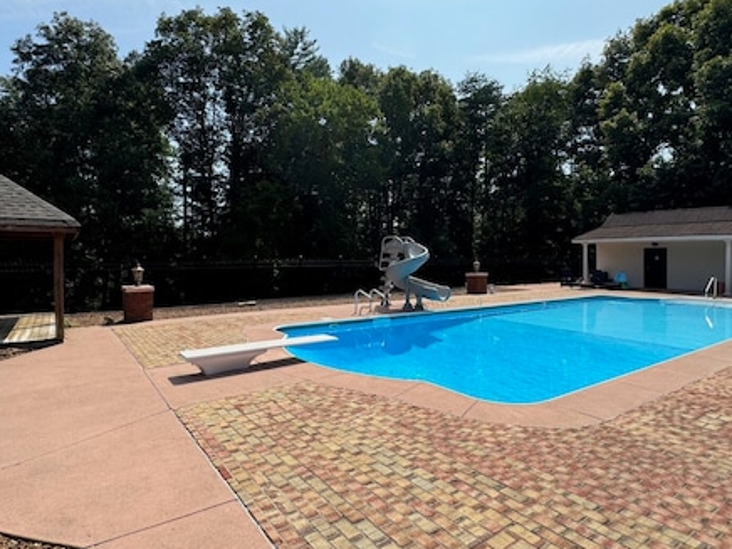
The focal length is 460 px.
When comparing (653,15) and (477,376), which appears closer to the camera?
(477,376)

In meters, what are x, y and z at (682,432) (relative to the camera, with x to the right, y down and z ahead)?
(2.70, 1.34, 4.20)

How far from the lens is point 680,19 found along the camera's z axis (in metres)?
28.4

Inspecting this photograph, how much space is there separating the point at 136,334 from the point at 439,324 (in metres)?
6.87

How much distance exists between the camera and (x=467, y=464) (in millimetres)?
3464

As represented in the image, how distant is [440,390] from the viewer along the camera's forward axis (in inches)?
210

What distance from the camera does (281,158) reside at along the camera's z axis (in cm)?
1915

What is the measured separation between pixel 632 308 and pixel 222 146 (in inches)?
695

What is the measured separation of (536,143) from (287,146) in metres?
15.8

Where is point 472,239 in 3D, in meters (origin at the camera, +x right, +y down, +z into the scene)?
(6.40, -2.23, 28.46)

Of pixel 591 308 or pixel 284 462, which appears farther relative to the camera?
pixel 591 308

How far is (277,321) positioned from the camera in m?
10.5

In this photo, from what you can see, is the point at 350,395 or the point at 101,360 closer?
the point at 350,395

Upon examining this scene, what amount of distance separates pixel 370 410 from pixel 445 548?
2190 mm

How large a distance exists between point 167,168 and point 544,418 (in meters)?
18.1

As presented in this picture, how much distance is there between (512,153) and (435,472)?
88.7ft

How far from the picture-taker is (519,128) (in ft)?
89.4

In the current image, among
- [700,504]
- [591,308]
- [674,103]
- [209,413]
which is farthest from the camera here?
[674,103]

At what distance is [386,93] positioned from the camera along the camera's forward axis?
2418 centimetres

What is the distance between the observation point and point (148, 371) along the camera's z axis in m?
6.04

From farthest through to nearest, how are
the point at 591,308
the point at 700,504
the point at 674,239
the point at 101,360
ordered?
the point at 674,239, the point at 591,308, the point at 101,360, the point at 700,504

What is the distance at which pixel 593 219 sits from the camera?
27.2m

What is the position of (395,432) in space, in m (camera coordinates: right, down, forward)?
(0.24, 1.36, 4.06)
